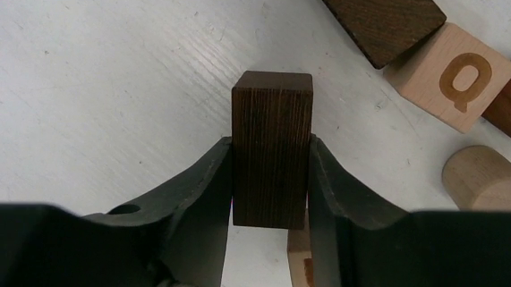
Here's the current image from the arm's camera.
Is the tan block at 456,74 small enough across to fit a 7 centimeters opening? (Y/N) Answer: Y
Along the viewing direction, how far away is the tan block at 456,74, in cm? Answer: 12.1
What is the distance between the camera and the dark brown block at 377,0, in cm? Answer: 12.5
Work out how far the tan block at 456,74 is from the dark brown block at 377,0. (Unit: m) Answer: 0.038
